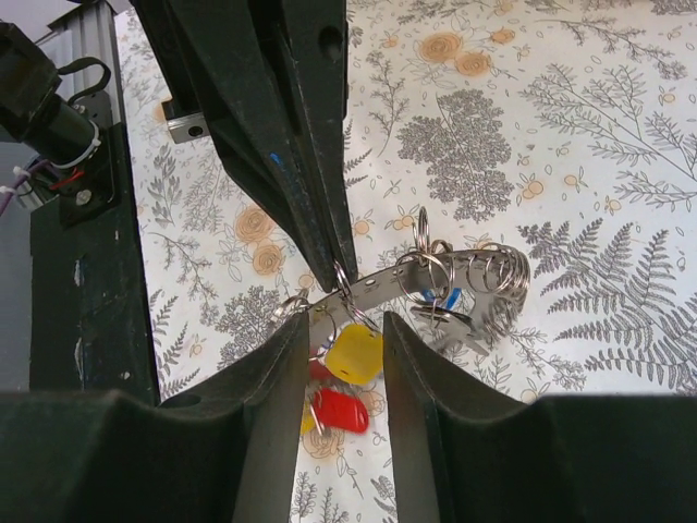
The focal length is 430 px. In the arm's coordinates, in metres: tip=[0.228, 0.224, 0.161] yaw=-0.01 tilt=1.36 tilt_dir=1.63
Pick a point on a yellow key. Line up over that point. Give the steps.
Yellow key: pixel (354, 356)
Going straight down, the gripper lands at: (366, 345)
Offset right in the image ≈ -0.006 m
Offset up in the image ≈ -0.003 m
Image right, in the arm's axes = (cos(yaw), sin(yaw)) = (cos(-0.01), sin(-0.01)) = (1.000, -0.010)
Image up, in the arm's axes = (-sin(yaw), cos(yaw)) = (0.010, 1.000)
Move = offset right × image right + offset up × image up = -0.006 × (1.000, -0.010) + (-0.003) × (0.010, 1.000) = (-0.006, -0.003) m
Goal = tip + move = (0.228, 0.224) + (-0.006, -0.003) = (0.222, 0.221) m
Distance to move = √((-0.006)² + (-0.003)²) = 0.007 m
Lined up before moving (within 0.02 m)? 0.007 < 0.02, so yes
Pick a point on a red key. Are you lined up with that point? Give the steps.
Red key: pixel (340, 411)
Going straight down, the gripper lands at: (366, 345)
Offset right in the image ≈ -0.046 m
Offset up in the image ≈ -0.008 m
Image right, in the arm's axes = (cos(yaw), sin(yaw)) = (cos(-0.01), sin(-0.01)) = (1.000, -0.010)
Image up, in the arm's axes = (-sin(yaw), cos(yaw)) = (0.010, 1.000)
Move = offset right × image right + offset up × image up = -0.046 × (1.000, -0.010) + (-0.008) × (0.010, 1.000) = (-0.046, -0.008) m
Goal = tip + move = (0.228, 0.224) + (-0.046, -0.008) = (0.182, 0.216) m
Distance to move = √((-0.046)² + (-0.008)²) = 0.047 m
Lined up (within 0.02 m)? 0.047 ≥ 0.02, so no
